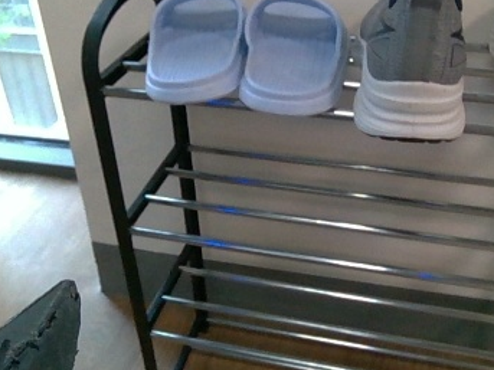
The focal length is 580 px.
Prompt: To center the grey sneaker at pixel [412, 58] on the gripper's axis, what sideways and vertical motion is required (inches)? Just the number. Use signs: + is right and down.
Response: (3.8, 2.8)

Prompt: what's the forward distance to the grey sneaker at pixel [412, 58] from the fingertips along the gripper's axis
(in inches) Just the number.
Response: 13.2

